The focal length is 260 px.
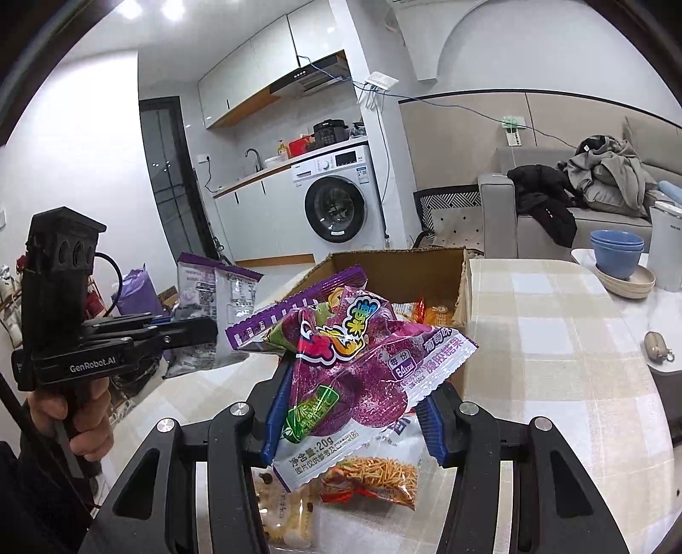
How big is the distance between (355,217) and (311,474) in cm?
205.5

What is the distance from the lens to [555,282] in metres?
0.382

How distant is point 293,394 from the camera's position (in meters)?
0.093

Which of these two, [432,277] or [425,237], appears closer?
[432,277]

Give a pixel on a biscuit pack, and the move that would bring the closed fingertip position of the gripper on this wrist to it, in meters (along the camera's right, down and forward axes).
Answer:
[290, 512], offset (-0.054, 0.148, 0.032)

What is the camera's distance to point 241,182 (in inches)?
90.50

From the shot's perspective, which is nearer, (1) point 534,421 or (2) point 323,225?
(1) point 534,421

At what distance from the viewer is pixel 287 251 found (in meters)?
2.498

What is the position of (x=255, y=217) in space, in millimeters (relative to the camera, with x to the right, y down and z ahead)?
(-990, -792, 2446)

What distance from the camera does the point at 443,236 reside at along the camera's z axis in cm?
216.6

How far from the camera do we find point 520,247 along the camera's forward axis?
50.05 inches

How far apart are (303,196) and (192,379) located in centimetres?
197.0

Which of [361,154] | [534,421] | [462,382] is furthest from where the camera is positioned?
[361,154]

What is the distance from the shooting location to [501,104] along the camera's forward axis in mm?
1377

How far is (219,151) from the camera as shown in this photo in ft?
7.986

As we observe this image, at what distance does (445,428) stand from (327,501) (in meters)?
0.171

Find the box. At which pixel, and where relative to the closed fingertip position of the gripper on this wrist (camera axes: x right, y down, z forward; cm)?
[401,269], offset (6.9, -7.4, 24.3)

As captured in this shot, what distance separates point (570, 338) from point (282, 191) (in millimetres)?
2328

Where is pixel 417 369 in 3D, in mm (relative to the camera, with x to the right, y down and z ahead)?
(25, 29, 97)
